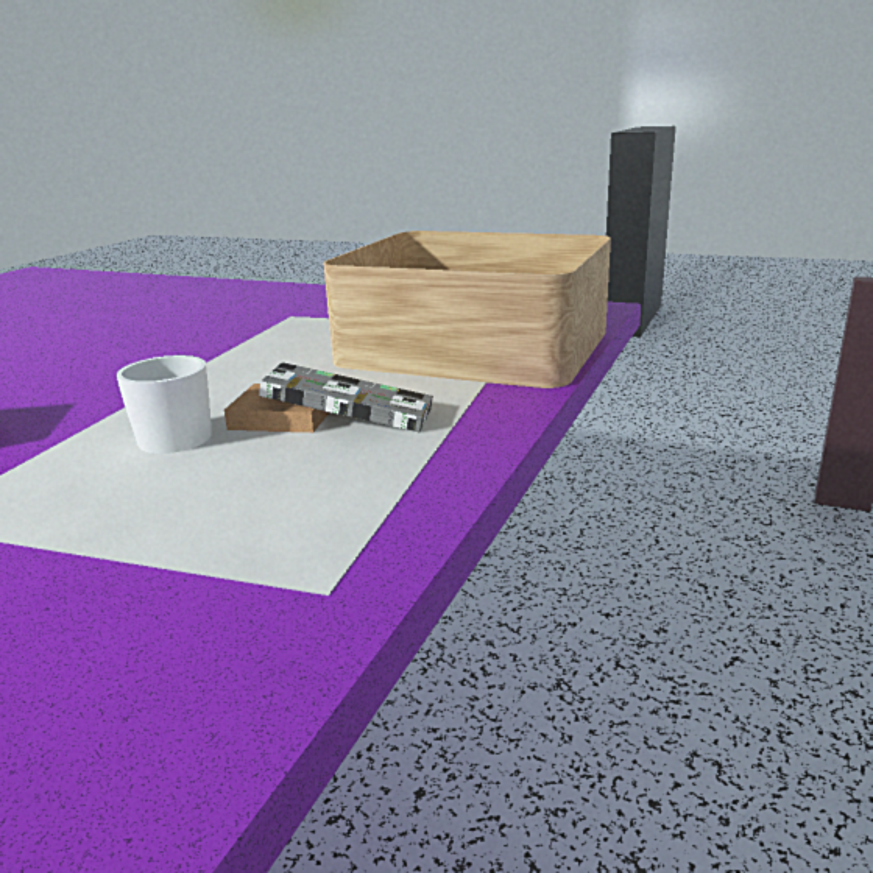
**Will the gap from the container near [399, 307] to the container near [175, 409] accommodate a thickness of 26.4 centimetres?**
no

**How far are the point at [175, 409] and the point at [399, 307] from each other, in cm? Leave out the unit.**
22.6

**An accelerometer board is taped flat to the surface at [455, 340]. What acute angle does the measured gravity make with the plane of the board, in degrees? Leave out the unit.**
0

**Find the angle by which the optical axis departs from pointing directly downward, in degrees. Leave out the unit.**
66

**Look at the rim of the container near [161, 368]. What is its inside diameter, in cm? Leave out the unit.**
5.6

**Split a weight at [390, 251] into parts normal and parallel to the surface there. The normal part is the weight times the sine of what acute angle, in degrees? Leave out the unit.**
0

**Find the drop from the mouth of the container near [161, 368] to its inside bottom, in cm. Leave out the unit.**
5.2

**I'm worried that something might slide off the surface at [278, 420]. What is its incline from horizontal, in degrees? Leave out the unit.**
88

